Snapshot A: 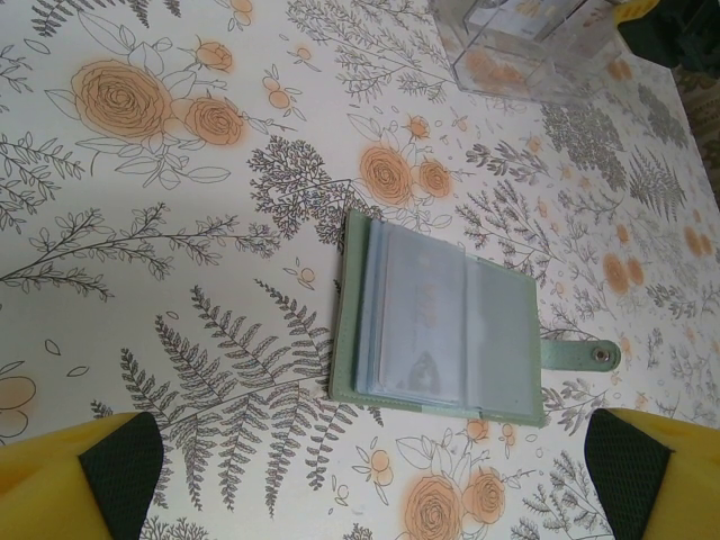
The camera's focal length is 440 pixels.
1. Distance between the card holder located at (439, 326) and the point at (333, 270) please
About 7.0 cm.
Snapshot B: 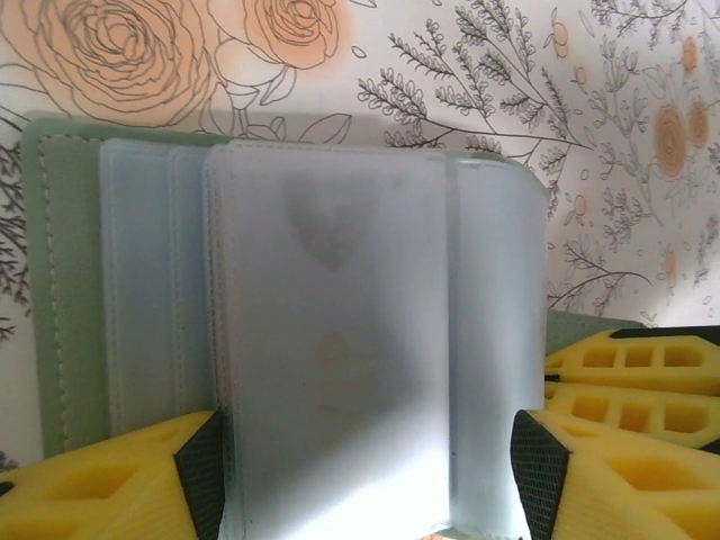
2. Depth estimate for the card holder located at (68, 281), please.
About 8.5 cm.
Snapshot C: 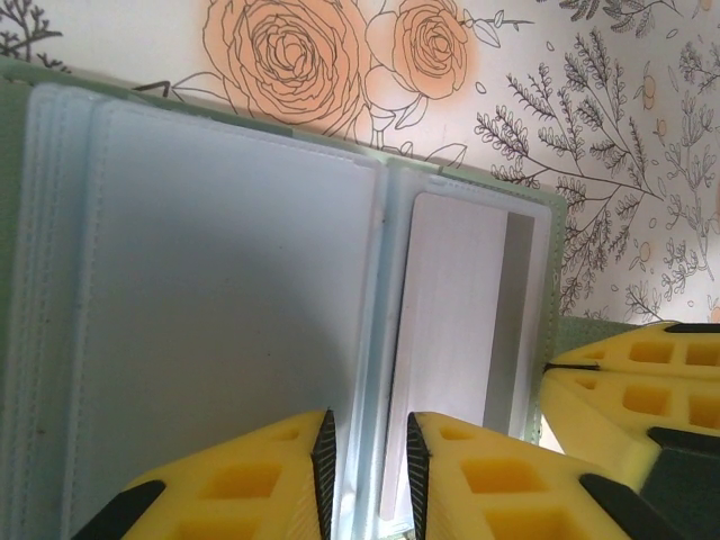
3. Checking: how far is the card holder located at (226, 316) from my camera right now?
About 8.7 cm.
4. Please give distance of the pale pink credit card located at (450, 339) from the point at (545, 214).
About 5.4 cm.
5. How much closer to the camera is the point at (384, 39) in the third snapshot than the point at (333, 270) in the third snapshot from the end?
12.5 cm.
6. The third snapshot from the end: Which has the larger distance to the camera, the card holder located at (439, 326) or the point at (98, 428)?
The card holder located at (439, 326).
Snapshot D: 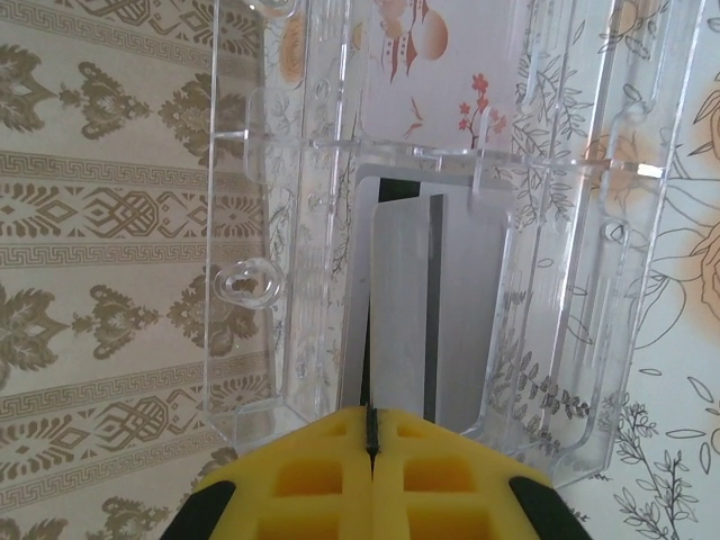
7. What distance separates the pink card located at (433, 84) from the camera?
About 12.0 cm.
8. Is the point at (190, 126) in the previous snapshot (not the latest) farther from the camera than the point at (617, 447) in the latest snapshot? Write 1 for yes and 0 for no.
0
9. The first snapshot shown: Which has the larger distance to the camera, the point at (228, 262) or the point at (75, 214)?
The point at (228, 262).
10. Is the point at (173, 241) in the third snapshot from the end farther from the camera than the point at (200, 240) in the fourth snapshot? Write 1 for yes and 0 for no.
0
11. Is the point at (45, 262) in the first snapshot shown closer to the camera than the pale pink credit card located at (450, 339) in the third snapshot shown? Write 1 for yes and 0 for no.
0
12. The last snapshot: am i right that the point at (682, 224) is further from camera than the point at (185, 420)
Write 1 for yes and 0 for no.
0
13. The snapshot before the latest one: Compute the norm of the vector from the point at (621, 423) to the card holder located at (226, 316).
About 9.5 cm.
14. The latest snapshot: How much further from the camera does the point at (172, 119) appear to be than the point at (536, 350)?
About 14.4 cm.
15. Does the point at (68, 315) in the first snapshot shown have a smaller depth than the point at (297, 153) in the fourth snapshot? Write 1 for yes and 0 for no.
1
